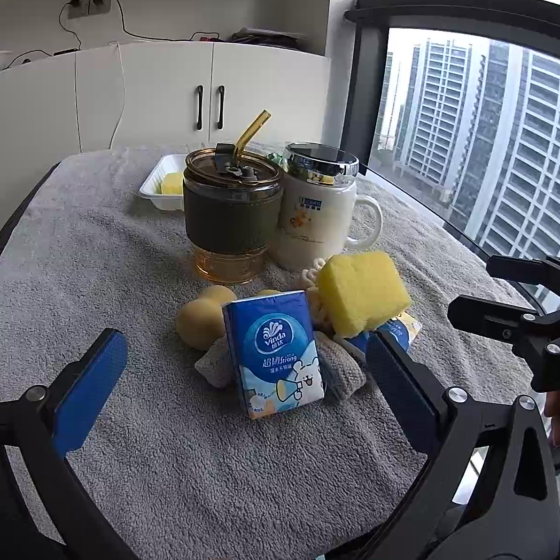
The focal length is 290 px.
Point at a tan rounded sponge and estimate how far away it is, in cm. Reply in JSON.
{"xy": [204, 315], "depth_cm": 19.6}
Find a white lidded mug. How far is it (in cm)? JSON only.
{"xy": [317, 210], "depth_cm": 25.7}
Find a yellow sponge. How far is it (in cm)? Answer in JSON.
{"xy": [172, 182], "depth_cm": 40.6}
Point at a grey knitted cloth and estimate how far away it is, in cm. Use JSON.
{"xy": [338, 365], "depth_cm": 17.8}
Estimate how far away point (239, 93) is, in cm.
75.1
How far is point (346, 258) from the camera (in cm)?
21.2
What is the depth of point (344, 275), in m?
0.201
